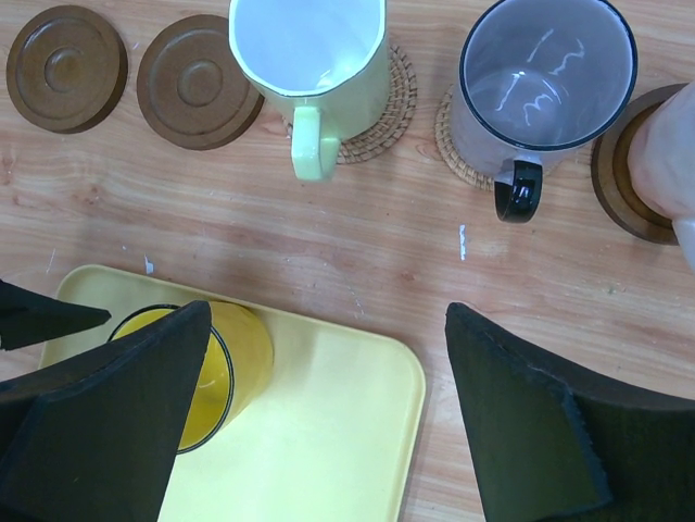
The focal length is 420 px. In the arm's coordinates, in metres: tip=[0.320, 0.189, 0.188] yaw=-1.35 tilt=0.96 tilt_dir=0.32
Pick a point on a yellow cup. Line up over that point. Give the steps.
Yellow cup: pixel (237, 364)
Spot straight below the gripper: (369, 303)
Offset right in the image: about -0.072 m
Offset up in the image: about -0.035 m
Image right, in the arm's axes = (cos(yaw), sin(yaw)) = (cos(-1.35), sin(-1.35)) = (0.219, -0.976)
Image up, in the arm's axes = (-sin(yaw), cos(yaw)) = (0.976, 0.219)
Move = offset right * image right + offset up * image up = -0.072 * (0.219, -0.976) + (-0.035) * (0.976, 0.219) = (-0.050, 0.063) m
New position = tip + move = (0.320, 0.189) + (-0.050, 0.063) = (0.270, 0.252) m
Distance to move = sqrt((-0.050)^2 + 0.063^2) = 0.080 m
Already lined up (within 0.02 m)? 0.080 >= 0.02, so no
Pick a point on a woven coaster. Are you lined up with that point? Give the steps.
Woven coaster: pixel (363, 147)
Spot straight below the gripper: (369, 303)
Offset right in the image: about -0.003 m
Offset up in the image: about 0.119 m
Image right, in the arm's axes = (cos(yaw), sin(yaw)) = (cos(-1.35), sin(-1.35)) = (0.219, -0.976)
Image up, in the arm's axes = (-sin(yaw), cos(yaw)) = (0.976, 0.219)
Move = offset right * image right + offset up * image up = -0.003 * (0.219, -0.976) + 0.119 * (0.976, 0.219) = (0.115, 0.029) m
New position = tip + move = (0.320, 0.189) + (0.115, 0.029) = (0.435, 0.218) m
Distance to move = sqrt(0.115^2 + 0.029^2) = 0.119 m
Lined up (within 0.02 m)? 0.119 >= 0.02, so no
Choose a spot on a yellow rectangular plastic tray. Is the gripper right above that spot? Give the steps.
Yellow rectangular plastic tray: pixel (319, 450)
Spot straight below the gripper: (369, 303)
Offset right in the image: about -0.038 m
Offset up in the image: about -0.110 m
Image right, in the arm's axes = (cos(yaw), sin(yaw)) = (cos(-1.35), sin(-1.35)) = (0.219, -0.976)
Image up, in the arm's axes = (-sin(yaw), cos(yaw)) = (0.976, 0.219)
Move = offset right * image right + offset up * image up = -0.038 * (0.219, -0.976) + (-0.110) * (0.976, 0.219) = (-0.116, 0.013) m
New position = tip + move = (0.320, 0.189) + (-0.116, 0.013) = (0.204, 0.202) m
Distance to move = sqrt((-0.116)^2 + 0.013^2) = 0.117 m
Lined up (within 0.02 m)? 0.117 >= 0.02, so no
